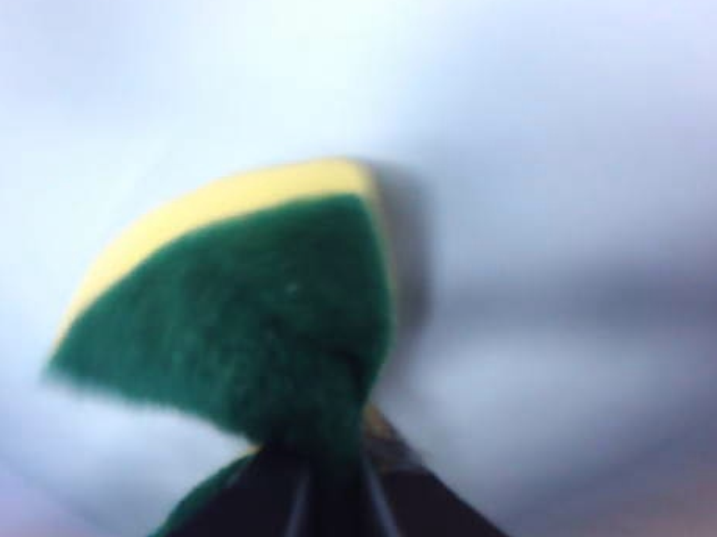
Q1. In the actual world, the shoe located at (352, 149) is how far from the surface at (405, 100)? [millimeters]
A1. Can't see any shoe

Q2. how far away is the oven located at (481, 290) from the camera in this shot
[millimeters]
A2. Not in view

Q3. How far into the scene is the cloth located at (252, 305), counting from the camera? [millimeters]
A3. 154 millimetres

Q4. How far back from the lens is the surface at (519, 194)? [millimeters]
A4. 183 millimetres

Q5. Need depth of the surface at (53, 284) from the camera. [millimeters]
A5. 196 millimetres

